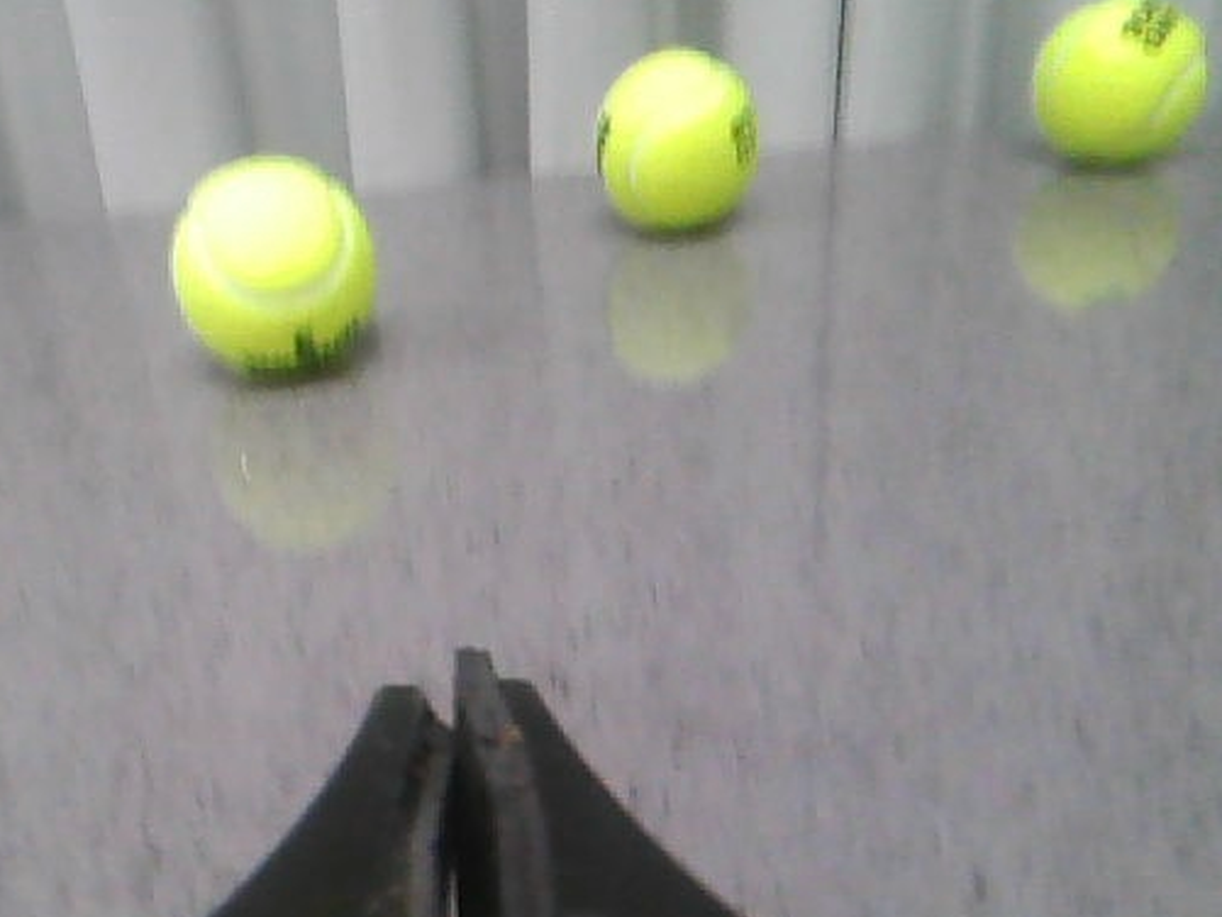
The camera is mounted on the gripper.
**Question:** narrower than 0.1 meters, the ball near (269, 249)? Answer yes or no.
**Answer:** Yes

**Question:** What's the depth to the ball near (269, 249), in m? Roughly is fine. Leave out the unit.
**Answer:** 0.38

